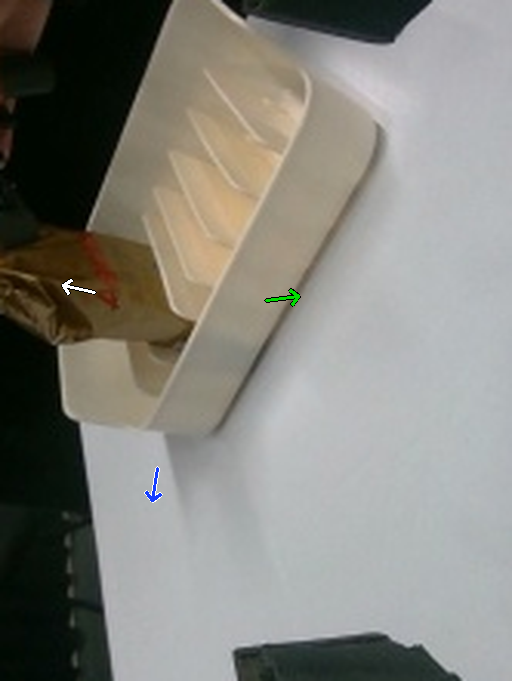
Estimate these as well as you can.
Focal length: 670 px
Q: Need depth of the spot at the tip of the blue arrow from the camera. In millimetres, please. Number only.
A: 485
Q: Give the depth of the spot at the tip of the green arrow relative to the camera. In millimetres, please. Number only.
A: 378
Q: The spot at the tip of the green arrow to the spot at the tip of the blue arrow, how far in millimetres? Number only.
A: 204
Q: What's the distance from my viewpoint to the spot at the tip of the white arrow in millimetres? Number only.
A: 363
